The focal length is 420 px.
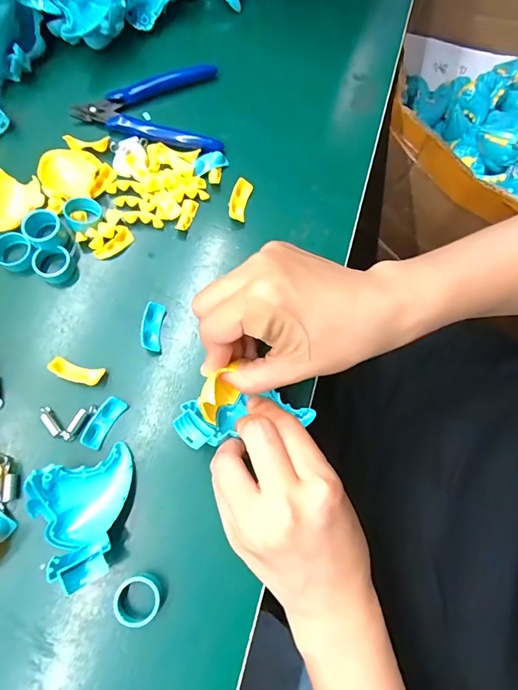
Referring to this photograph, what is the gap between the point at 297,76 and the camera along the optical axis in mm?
475

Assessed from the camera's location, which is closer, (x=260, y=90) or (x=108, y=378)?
(x=108, y=378)

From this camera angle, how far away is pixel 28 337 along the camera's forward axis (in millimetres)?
290

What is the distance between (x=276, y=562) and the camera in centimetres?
21.3

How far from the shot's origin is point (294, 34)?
44.0 cm

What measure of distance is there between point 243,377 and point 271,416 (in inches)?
1.10

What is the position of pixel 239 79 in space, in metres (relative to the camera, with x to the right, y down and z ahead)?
(-0.021, -0.296, 0.470)

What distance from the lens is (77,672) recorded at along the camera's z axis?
23.2 centimetres

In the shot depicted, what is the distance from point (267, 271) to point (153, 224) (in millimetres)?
145

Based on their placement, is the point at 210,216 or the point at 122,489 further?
the point at 210,216

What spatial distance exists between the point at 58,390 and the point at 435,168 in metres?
0.384

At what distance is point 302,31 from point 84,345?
0.396 metres

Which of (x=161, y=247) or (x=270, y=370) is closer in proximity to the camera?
(x=270, y=370)

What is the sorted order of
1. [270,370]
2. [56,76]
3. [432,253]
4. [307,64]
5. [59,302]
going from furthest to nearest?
[307,64], [56,76], [59,302], [432,253], [270,370]

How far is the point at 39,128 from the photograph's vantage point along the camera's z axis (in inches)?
13.71

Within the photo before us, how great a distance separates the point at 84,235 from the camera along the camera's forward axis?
11.92 inches

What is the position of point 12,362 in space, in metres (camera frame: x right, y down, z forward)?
(-0.165, 0.012, 0.282)

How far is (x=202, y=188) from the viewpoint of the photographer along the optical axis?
12.73 inches

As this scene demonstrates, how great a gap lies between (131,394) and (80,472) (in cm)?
5.6

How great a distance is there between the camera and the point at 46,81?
1.161ft

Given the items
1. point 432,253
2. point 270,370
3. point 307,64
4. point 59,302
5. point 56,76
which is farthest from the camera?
point 307,64

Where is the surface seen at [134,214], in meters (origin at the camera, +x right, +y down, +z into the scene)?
(-0.092, -0.097, 0.312)

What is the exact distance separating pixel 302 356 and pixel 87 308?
164 mm
